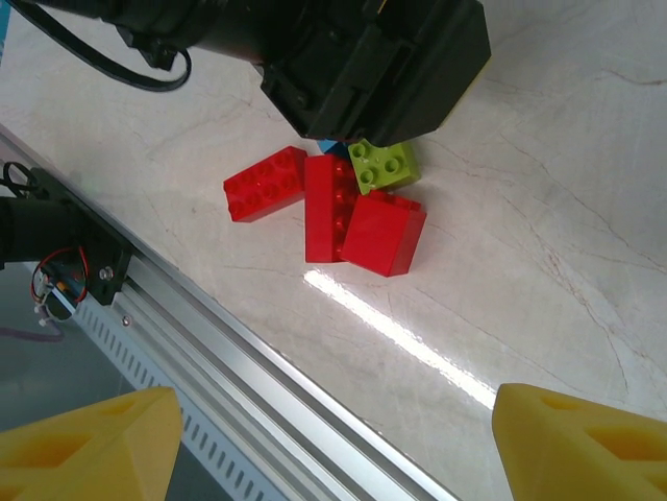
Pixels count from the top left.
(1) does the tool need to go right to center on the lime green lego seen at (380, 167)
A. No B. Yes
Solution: B
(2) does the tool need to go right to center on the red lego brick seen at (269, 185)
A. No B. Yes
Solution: A
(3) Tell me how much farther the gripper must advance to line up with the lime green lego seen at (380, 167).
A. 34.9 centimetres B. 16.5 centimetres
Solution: B
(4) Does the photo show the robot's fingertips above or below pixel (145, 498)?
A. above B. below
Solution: A
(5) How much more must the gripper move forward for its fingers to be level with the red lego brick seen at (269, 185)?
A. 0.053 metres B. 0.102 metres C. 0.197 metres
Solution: C
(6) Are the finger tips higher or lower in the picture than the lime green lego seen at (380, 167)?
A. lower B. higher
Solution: A
